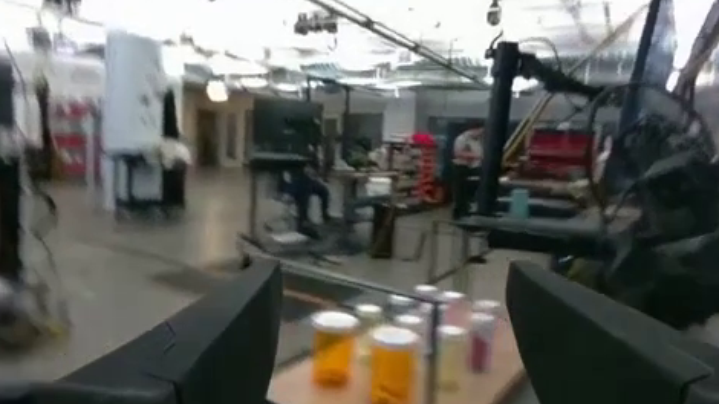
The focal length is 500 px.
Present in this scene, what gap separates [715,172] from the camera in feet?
1.524

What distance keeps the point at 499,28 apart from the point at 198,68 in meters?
2.797

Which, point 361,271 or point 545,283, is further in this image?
point 361,271

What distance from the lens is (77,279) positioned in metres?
3.004

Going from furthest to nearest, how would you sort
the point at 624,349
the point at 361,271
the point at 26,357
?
1. the point at 361,271
2. the point at 26,357
3. the point at 624,349

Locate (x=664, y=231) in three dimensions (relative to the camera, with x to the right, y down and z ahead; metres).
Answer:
(0.301, 0.029, 0.490)

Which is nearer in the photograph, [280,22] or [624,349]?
[624,349]

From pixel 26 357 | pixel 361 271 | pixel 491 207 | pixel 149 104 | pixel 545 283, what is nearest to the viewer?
pixel 545 283

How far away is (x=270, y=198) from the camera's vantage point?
3900 millimetres

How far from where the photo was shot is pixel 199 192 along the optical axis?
15.290ft

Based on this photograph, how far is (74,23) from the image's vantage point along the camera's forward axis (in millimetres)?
3965

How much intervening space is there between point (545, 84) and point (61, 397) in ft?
4.115

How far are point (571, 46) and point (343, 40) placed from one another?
2078mm

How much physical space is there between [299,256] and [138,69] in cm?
202.1

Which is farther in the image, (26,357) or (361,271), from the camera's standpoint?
(361,271)

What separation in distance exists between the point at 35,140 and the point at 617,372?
3078mm

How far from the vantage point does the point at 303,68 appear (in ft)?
15.334

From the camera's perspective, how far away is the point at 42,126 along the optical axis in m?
2.644

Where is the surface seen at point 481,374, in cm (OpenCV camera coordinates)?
(13.2, 18.7, 54.2)

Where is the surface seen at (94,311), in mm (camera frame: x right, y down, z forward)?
(-1384, 569, 2554)

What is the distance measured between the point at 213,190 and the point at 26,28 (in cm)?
197.2

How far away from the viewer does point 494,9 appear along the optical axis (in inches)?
175.84

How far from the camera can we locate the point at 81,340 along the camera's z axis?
2.242 m
